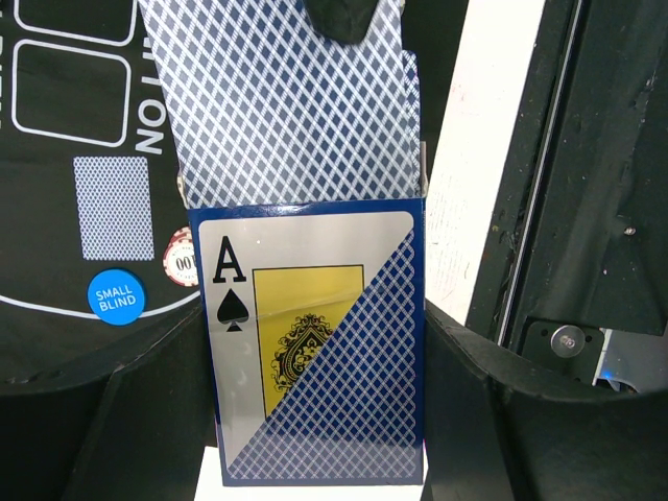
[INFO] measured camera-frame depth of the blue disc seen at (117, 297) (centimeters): 35.9
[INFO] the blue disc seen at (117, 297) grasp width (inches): 2.0
